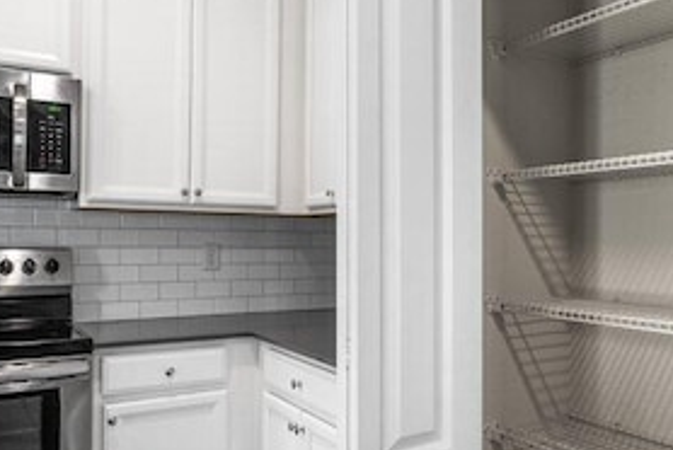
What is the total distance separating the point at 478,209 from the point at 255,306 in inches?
85.0

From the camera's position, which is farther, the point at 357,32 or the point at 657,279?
the point at 657,279

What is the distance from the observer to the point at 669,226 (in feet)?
5.98

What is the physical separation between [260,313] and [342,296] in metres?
2.13

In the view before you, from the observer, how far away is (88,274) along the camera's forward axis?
316cm

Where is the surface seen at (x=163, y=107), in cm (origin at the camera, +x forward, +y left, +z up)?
(303, 65, 45)

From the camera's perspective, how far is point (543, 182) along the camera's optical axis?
6.87ft

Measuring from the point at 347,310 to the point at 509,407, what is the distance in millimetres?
927

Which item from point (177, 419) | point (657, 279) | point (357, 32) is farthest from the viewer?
point (177, 419)

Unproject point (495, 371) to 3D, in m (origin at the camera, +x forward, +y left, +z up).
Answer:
(2.00, -0.46, -0.43)

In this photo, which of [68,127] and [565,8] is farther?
[68,127]

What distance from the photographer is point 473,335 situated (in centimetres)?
144

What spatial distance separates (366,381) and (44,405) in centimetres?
161

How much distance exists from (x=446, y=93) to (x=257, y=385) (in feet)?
5.82

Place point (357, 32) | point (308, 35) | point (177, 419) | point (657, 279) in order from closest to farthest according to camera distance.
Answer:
point (357, 32)
point (657, 279)
point (177, 419)
point (308, 35)

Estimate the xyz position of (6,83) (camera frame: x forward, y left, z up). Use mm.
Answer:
(2731, 1096, 474)

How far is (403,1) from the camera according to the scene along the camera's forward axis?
1.37 meters

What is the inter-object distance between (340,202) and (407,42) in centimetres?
33

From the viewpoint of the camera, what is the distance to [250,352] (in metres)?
2.87

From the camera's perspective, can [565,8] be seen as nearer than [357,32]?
No

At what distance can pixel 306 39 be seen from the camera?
3.26m

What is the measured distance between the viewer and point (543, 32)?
1.90 m

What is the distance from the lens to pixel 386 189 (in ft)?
4.43
